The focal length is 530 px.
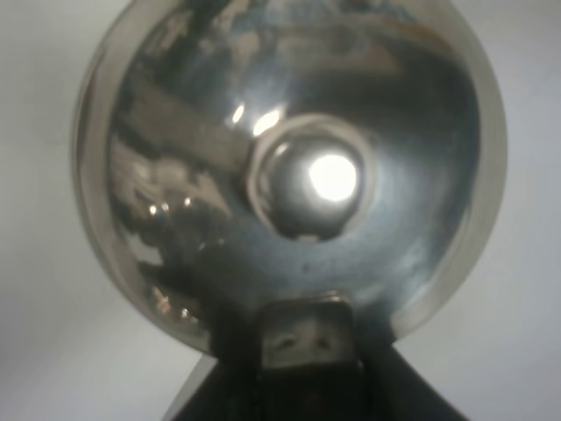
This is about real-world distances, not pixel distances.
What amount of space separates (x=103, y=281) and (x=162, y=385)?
0.348 ft

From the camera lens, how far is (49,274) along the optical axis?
0.730 feet

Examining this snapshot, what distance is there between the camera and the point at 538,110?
28.8 cm

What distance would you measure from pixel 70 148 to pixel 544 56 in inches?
9.49

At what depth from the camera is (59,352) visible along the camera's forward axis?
0.251m

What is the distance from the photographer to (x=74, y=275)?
23.2 centimetres

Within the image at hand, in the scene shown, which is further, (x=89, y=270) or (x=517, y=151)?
(x=517, y=151)

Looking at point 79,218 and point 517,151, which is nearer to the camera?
point 79,218

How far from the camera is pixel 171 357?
314mm

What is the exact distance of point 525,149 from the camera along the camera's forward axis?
0.293 meters

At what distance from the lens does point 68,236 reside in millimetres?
219

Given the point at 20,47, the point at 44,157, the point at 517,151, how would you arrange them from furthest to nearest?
the point at 517,151 > the point at 44,157 > the point at 20,47

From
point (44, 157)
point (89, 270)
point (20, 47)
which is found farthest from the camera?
point (89, 270)

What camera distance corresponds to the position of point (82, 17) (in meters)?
0.175

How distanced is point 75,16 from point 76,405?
7.90 inches

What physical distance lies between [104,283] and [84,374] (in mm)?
58

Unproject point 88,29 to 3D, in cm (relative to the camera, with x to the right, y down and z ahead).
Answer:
(-6.4, -6.2, 17.9)

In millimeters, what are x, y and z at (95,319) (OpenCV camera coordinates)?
(-89, 51, 256)

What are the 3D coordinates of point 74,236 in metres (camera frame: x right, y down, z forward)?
(-0.085, 0.009, 0.221)

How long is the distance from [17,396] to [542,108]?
0.301 metres

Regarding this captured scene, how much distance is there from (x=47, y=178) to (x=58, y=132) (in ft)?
0.062

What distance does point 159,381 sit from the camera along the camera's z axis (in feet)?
1.048

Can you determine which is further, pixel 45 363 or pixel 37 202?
pixel 45 363
